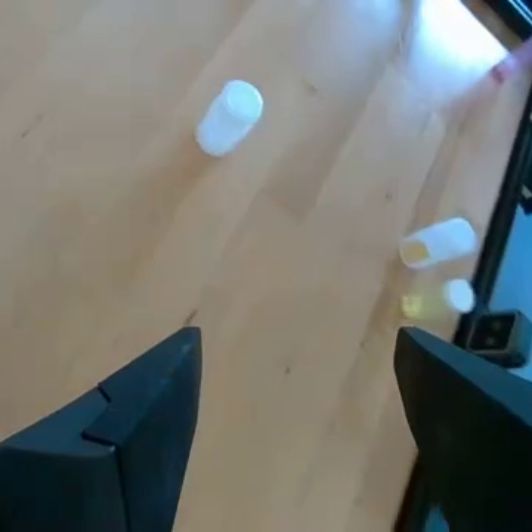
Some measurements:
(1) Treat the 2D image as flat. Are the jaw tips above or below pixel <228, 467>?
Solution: The jaw tips appear above pixel <228, 467> in the 2D image.
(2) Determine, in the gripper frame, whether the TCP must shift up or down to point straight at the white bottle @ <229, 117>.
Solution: You'd move up.
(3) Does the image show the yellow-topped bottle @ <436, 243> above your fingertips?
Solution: Yes.
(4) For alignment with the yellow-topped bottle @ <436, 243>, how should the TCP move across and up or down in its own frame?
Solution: Go 14.6 cm right and 6.2 cm down.
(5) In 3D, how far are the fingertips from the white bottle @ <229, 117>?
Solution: 26.0 cm in a straight line.
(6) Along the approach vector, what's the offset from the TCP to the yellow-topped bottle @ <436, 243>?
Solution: Close to 29.7 cm.
